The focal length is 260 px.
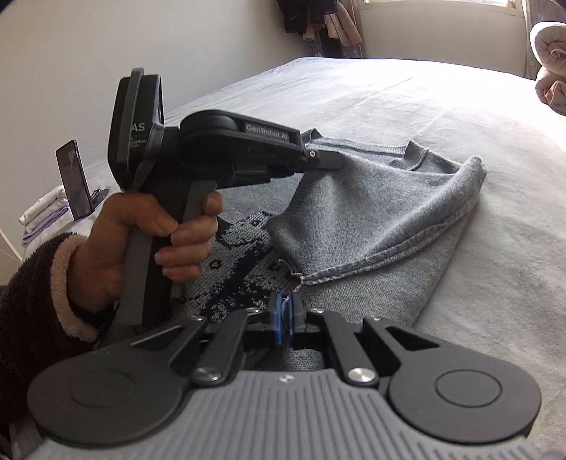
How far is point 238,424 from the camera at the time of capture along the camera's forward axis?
0.039 meters

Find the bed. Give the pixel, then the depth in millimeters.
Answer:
(407,99), 455 millimeters

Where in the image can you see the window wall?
(424, 32)

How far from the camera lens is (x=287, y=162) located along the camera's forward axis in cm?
20.3

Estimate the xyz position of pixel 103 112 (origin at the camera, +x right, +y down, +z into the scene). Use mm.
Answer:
(-1136, -766, 1231)

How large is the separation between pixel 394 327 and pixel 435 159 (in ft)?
0.790

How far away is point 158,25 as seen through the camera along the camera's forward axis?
1.200m

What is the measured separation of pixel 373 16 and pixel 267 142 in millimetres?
2465

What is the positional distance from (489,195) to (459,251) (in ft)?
0.293

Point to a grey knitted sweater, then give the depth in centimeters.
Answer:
[371,212], 21.0 centimeters

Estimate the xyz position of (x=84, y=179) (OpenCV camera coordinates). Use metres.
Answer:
(-0.403, -0.111, 0.410)

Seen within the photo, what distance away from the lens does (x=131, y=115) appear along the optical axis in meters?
0.141

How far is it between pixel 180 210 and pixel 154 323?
0.277ft

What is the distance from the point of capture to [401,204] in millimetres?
207

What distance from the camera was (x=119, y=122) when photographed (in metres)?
0.137

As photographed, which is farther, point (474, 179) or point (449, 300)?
point (474, 179)

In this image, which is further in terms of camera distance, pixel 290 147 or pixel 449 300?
pixel 290 147

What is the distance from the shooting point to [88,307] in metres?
0.173

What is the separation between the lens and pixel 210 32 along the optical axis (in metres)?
1.470

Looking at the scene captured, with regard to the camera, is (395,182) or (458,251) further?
(395,182)
